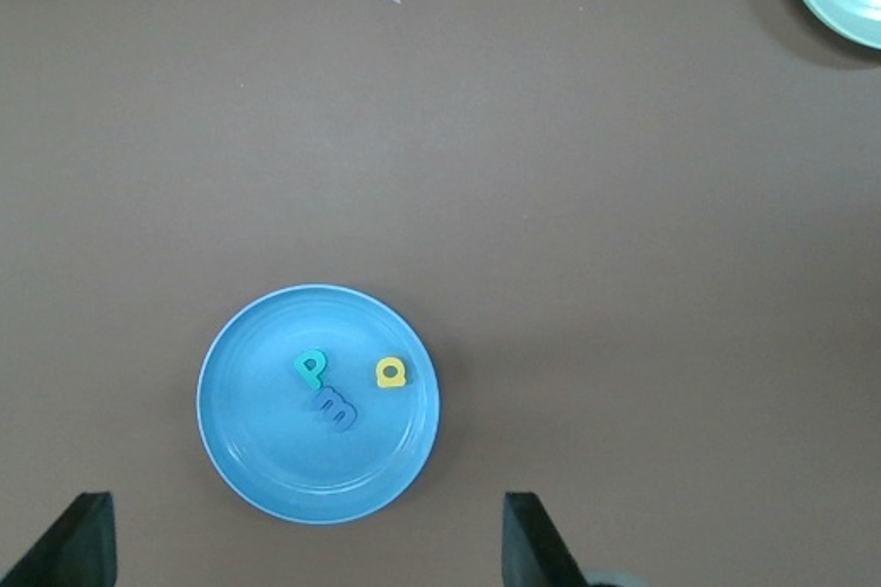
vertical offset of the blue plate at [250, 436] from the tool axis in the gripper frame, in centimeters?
down 12.2
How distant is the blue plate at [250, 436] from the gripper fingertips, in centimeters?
40.8
